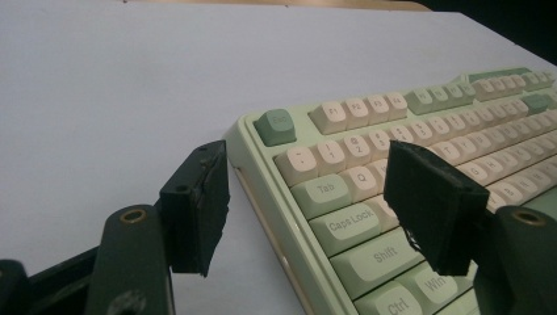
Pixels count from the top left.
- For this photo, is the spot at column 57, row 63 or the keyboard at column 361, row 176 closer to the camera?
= keyboard at column 361, row 176
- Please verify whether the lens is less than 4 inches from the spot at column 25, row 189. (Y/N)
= N
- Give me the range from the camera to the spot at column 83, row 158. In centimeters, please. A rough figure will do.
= 16
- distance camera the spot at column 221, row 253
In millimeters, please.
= 139
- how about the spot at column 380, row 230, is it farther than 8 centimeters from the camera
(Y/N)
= Y
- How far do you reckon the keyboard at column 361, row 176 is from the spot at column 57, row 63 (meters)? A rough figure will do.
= 0.23
